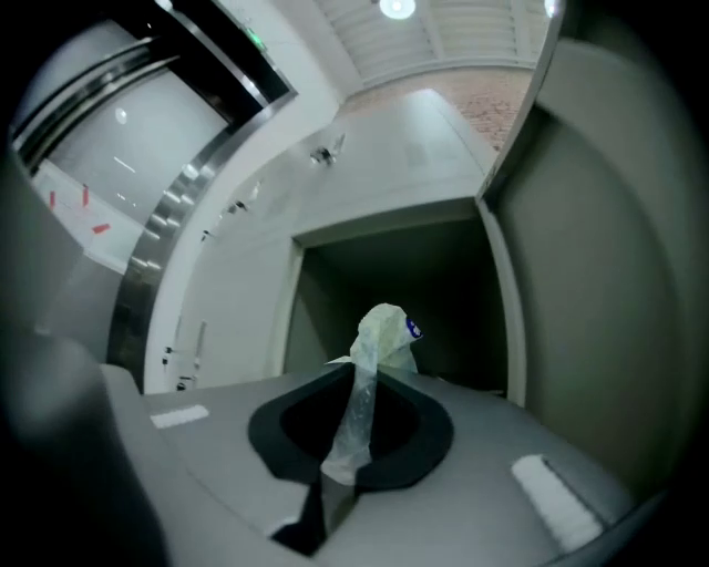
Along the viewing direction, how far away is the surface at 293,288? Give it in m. 0.213
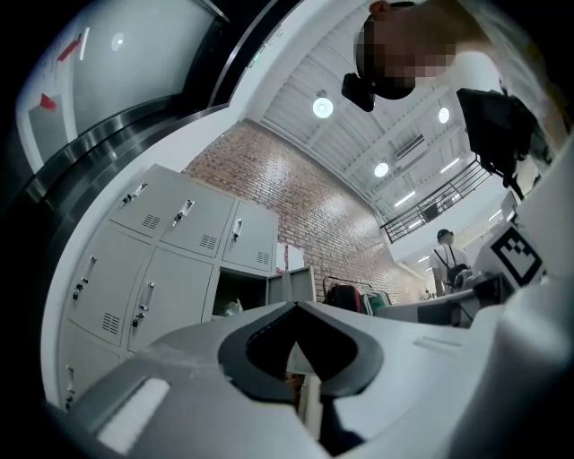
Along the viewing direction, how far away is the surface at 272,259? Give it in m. 0.750
